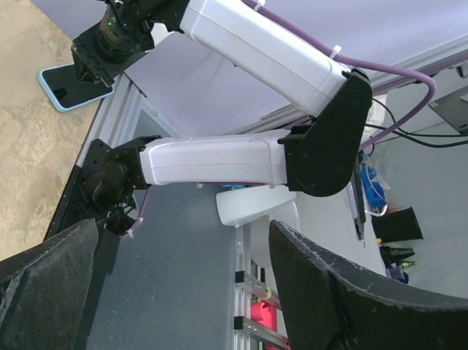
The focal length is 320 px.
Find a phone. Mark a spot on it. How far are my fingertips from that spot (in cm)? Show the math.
Where the fingertips would meet: pixel (182, 225), depth: about 14.8 cm
Phone: pixel (71, 92), depth: about 55.8 cm
Ahead = object depth - fingertip depth = 55.8 - 14.8 = 41.0 cm
Right of the fingertips: about -21.4 cm
Down from the fingertips: about -16.3 cm
Straight-line distance = sqrt(ahead^2 + right^2 + down^2) = sqrt(41.0^2 + (-21.4)^2 + (-16.3)^2) = 49.0 cm
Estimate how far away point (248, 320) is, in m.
0.776
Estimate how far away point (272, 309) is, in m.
0.926
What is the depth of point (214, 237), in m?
0.809
